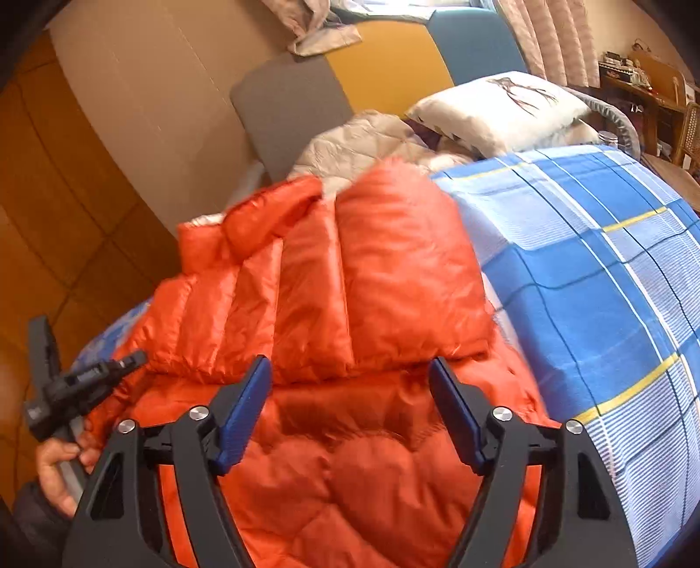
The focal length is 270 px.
Distance (the soft white pillow at 503,109, the puffy orange quilted jacket at 371,271):
61.2 centimetres
the soft white pillow at 503,109 camera range:
45.4 centimetres
range to the spot at 136,236:
112.2 centimetres
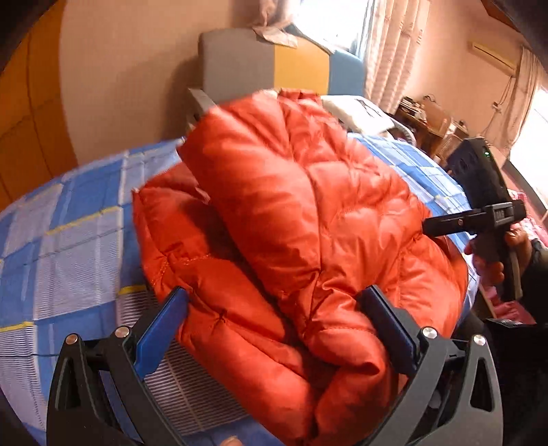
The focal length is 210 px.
Distance (the spot at 187,237, the spot at 138,77):
133.6 centimetres
the spot at 286,270 camera range:
9.5 centimetres
range to the spot at 170,221:
12.3 centimetres
